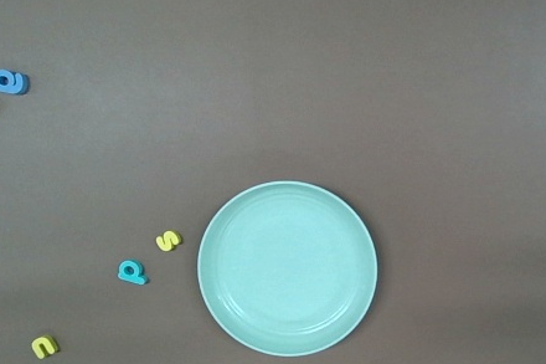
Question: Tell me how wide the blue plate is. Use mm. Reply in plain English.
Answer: Somewhere near 198mm.

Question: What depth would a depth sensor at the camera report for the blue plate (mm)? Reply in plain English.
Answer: About 550mm.

